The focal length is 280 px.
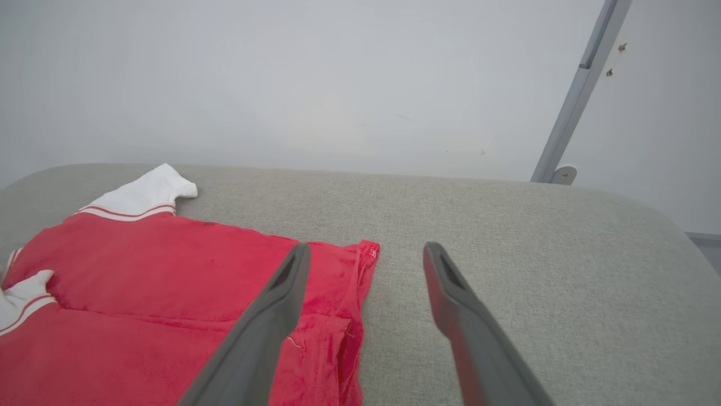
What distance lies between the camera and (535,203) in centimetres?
34.6

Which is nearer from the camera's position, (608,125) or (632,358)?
(632,358)

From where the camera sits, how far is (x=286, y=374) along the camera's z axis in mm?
200

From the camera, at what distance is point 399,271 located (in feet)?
0.90

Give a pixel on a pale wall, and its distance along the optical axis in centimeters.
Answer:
(337, 85), 47.7 centimeters

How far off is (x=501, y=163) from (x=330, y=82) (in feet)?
1.14

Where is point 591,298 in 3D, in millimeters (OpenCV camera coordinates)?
(209, 87, 247)

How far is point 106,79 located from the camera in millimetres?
524

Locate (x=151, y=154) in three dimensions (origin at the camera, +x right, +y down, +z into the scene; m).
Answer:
(-0.481, -0.111, 0.635)

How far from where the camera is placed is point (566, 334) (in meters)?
0.22

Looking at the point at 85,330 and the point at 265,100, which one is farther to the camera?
the point at 265,100

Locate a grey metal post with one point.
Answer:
(580, 73)

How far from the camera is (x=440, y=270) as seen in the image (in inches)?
3.53

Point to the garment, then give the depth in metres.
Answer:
(169, 270), 0.275 metres

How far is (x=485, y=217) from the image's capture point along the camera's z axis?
32.7 cm

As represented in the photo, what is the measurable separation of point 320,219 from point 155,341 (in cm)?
18.7

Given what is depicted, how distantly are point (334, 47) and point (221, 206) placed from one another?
0.964 feet

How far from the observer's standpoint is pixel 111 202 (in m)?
0.36

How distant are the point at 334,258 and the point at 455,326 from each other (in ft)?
0.68

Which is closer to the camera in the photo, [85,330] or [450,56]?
[85,330]
